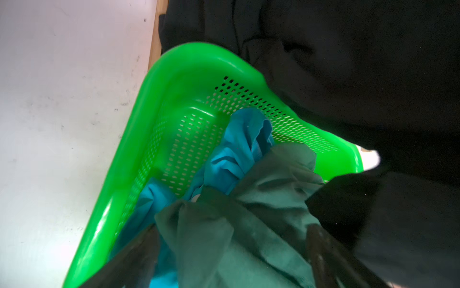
the turquoise t-shirt at <236, 152> side-to-side offset from the fingertips: Right 7 mm
lateral move to align with the dark green t-shirt at <248, 212>: Right 17 mm
forward gap from the jaw tips along the gripper's axis to the green basket at <174, 82>: 97 mm
offset from gripper axis to the green basket at <174, 82>: Left 53 mm and up 66 mm
the dark green t-shirt at <248, 212> approach-axis distance ahead of gripper: 44 mm
